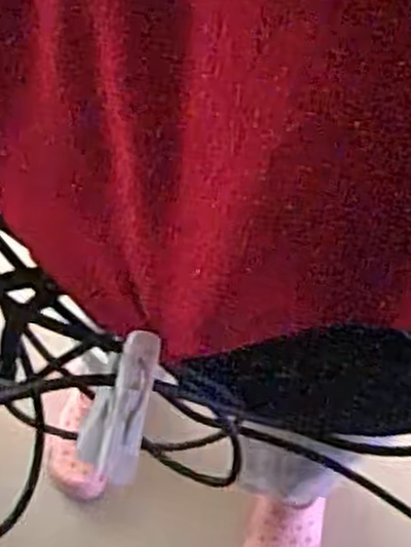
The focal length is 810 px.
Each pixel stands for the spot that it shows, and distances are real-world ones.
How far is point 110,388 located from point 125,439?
21 mm

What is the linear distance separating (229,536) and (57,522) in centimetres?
26.4

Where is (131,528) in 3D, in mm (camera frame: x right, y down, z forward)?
(-112, 382, 1230)

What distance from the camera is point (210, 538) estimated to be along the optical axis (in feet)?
4.092

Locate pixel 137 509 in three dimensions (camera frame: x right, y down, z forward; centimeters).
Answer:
(-10.4, 35.9, 124.3)

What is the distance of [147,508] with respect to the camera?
124.9 cm

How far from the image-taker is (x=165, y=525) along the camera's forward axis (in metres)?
1.245

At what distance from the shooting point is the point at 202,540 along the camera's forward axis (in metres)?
1.245

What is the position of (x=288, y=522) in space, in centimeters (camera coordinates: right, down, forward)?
(11.3, 34.2, 112.4)

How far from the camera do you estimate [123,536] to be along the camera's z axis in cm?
122.1

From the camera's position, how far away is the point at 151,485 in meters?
1.267

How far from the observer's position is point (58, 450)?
3.834ft

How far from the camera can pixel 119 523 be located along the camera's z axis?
4.022 ft

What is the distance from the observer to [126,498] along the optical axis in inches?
48.80
